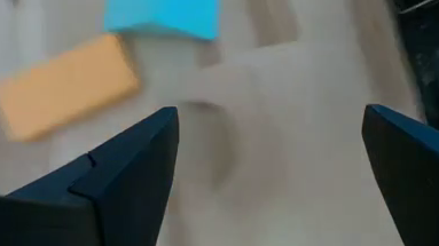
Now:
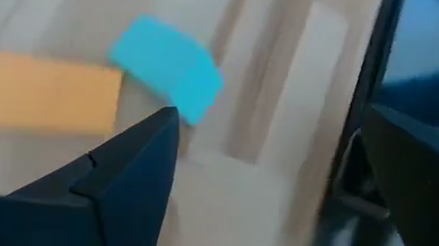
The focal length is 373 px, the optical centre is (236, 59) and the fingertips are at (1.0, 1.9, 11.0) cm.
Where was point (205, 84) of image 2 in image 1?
out of view
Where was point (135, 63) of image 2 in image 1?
[130, 18]
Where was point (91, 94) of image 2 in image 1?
[99, 65]
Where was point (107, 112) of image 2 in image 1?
[122, 72]
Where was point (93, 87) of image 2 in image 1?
[98, 59]
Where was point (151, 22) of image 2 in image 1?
out of view
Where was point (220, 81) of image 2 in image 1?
out of view
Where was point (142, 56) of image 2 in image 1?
[133, 9]
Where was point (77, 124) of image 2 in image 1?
[104, 93]
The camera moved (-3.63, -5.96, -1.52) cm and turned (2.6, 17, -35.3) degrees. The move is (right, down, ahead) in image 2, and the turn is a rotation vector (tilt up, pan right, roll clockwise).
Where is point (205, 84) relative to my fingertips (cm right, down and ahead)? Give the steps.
In image 1: out of view, so can't triangulate
Estimated depth: about 18.5 cm
Right of the camera = (x - centre x) * depth / focal length = (205 - 236) * 18.5 / 373 = -1.5 cm
Down from the camera = (y - centre y) * depth / focal length = (84 - 59) * 18.5 / 373 = 1.2 cm
From the fingertips = (right, down, depth) - fingertips = (-1.5, 1.2, 18.5) - (1.0, 1.9, 11.0) = (-2.5, -0.7, 7.5) cm
If I closed now, would that point be between the fingertips? no
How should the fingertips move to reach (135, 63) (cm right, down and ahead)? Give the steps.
In image 1: (130, 18)
Lens distortion: small
With the camera's turn undone = (130, 18) rotated by (-2.6, -17, 35.3) degrees = (51, -65)
Disparity in y = -65 - 63 = -128 px
Pixels from centre = -65 - 59 = -124 px
Depth = (focal length * move down - pixels from centre * move ahead) / disparity = (373 * (-5.96) - (-124) * (-1.52)) / (-128) = (-2223.08 - 188.48) / (-128) = -2411.56 / (-128) = 18.8 cm
Right of the camera = (x - centre x) * depth / focal length = (135 - 236) * 18.8 / 373 = -5.1 cm
Down from the camera = (y - centre y) * depth / focal length = (63 - 59) * 18.8 / 373 = 0.2 cm
From the fingertips = (right, down, depth) - fingertips = (-5.1, 0.2, 18.8) - (1.0, 1.9, 11.0) = (-6.1, -1.7, 7.8) cm
If I closed now, would that point be between the fingertips? no
